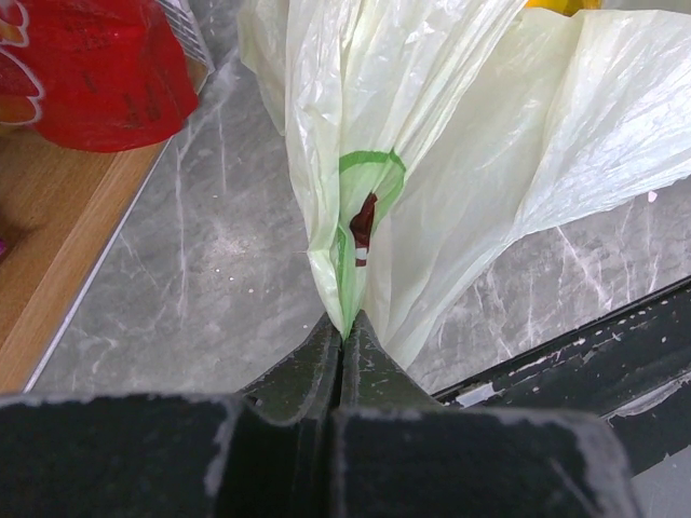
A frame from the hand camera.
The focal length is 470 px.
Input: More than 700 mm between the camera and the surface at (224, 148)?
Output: No.
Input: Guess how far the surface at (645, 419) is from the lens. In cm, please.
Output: 35.2 cm or so.
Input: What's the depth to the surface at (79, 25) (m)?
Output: Approximately 0.207 m.
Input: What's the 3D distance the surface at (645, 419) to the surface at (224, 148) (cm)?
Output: approx 37.9 cm
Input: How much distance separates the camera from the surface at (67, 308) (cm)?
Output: Approximately 30.4 cm.
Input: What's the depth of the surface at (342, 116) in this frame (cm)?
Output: Close to 13.0 cm.
